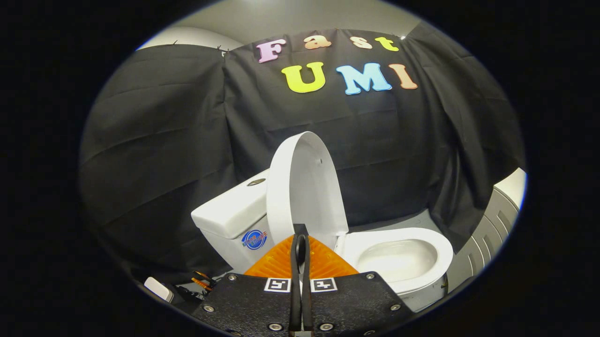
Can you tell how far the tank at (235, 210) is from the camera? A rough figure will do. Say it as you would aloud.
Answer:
two hundred one millimetres
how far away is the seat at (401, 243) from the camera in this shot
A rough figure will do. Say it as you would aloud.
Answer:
three hundred sixty-three millimetres
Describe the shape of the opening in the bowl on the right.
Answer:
The opening is a rounded oval.
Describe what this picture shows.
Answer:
A fisheye view from a gripper with orange and black fingers shows a white toilet with its lid raised, in front of a black curtain with colourful letters spelling "Fast UMI".
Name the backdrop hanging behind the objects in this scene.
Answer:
A black cloth curtain
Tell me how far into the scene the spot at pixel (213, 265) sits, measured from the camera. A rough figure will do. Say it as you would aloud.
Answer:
six hundred ninety-one millimetres
